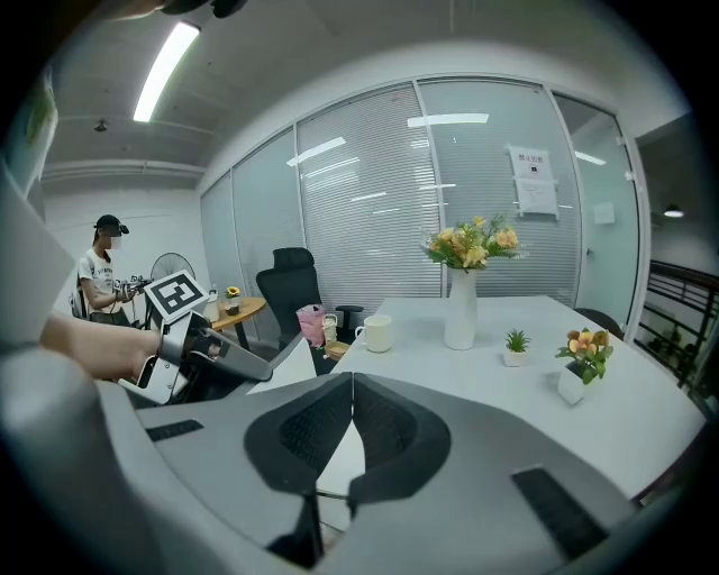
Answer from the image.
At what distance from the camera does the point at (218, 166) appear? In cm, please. About 171.5 cm.
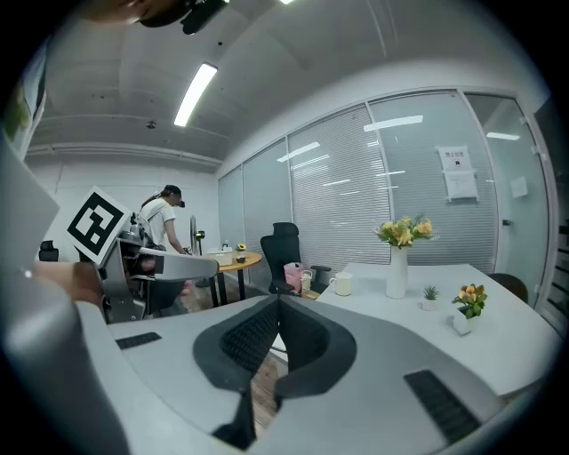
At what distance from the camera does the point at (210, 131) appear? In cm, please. About 218.9 cm.
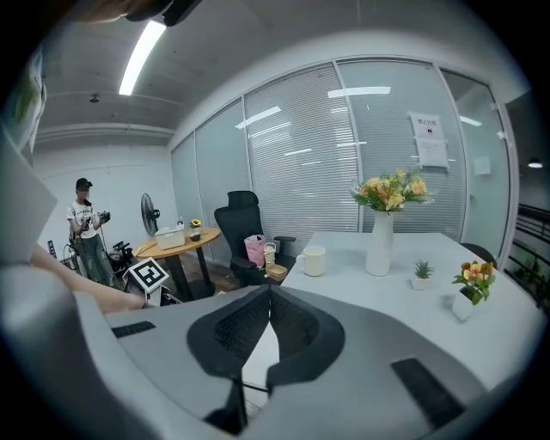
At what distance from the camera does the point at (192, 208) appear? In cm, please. About 216.9 cm.
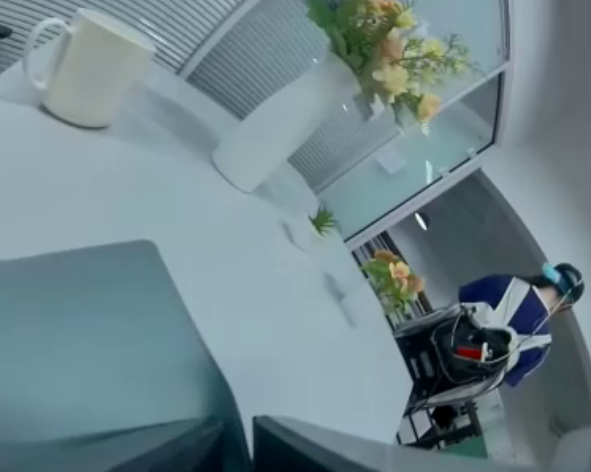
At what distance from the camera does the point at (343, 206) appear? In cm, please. About 225.1 cm.
